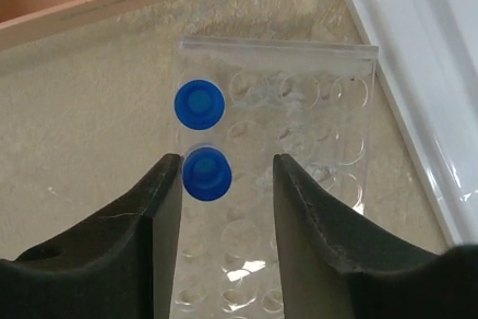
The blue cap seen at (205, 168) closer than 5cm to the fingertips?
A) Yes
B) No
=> A
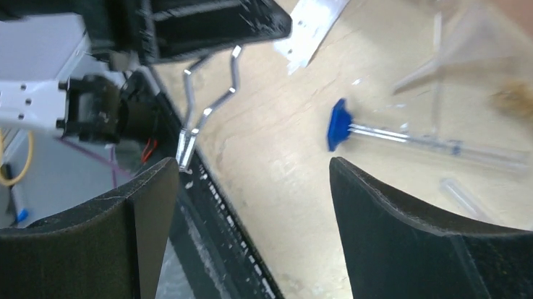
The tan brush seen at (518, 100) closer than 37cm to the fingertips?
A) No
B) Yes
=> B
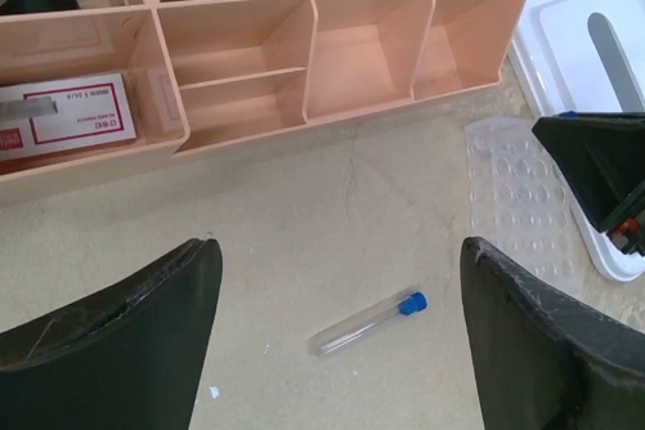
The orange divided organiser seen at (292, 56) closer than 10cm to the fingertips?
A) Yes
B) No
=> B
